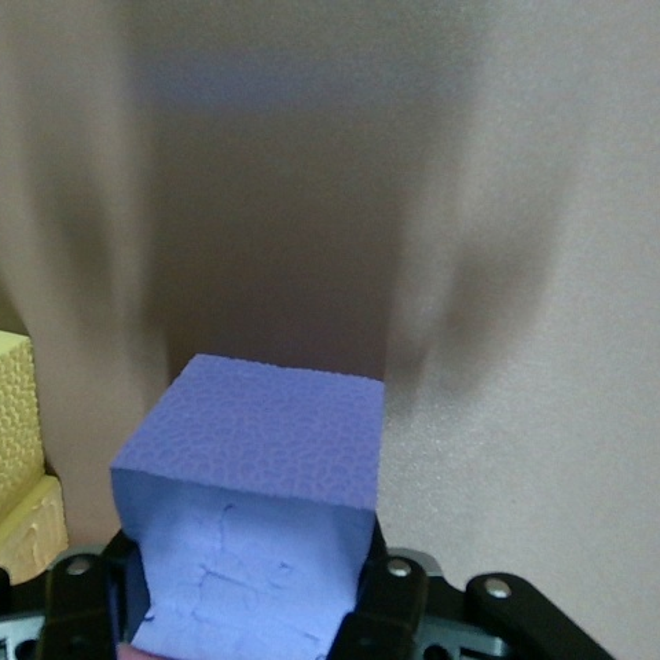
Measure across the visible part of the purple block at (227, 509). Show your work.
Actual size ≈ 5.9 cm
Endpoints: (116, 501), (373, 521)
Size in the image = √((373 - 116)² + (521 - 501)²) = 258 px
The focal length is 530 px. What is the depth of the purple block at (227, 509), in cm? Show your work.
Distance from the camera = focal length × actual size / size in the image = 530 × 5.9 / 258 = 12.1 cm
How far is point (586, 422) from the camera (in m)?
0.152
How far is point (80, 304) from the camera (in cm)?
16.9
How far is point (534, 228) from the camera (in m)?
0.134
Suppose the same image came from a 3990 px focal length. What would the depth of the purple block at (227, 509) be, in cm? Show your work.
Distance from the camera = focal length × actual size / size in the image = 3990 × 5.9 / 258 = 91.2 cm
